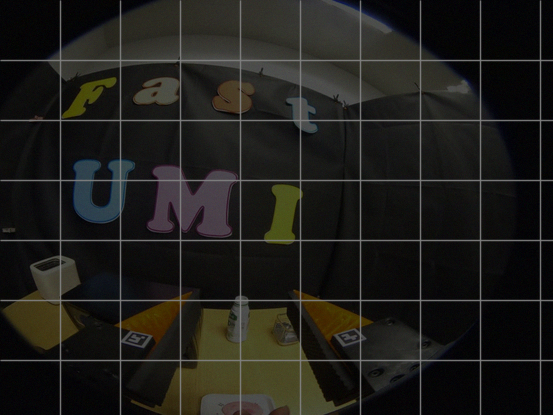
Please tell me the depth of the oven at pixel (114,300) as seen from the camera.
Approx. 26 centimeters.
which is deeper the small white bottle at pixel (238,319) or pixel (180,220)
Pixel (180,220).
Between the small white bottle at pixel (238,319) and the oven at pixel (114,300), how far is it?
Approx. 33 centimeters.
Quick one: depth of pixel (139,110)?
Approx. 58 centimeters.
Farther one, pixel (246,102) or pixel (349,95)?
Pixel (349,95).
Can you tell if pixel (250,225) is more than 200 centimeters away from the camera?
No.
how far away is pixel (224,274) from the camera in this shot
Approx. 74 centimeters.
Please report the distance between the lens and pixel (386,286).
Approx. 72 centimeters.
